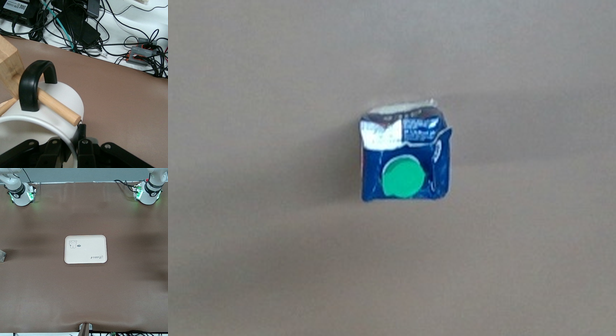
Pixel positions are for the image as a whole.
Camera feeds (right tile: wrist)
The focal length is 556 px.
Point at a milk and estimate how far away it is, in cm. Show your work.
Location: (404, 161)
Edge pixels: (363, 151), (449, 149)
Size in the image = sqrt((449 - 363)^2 + (151 - 149)^2) = 86 px
Physical size: about 7.0 cm
Depth = focal length * physical size / size in the image = 556 * 7.0 / 86 = 45.3 cm
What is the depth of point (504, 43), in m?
0.613
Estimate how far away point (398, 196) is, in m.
0.438
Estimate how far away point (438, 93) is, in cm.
62.3
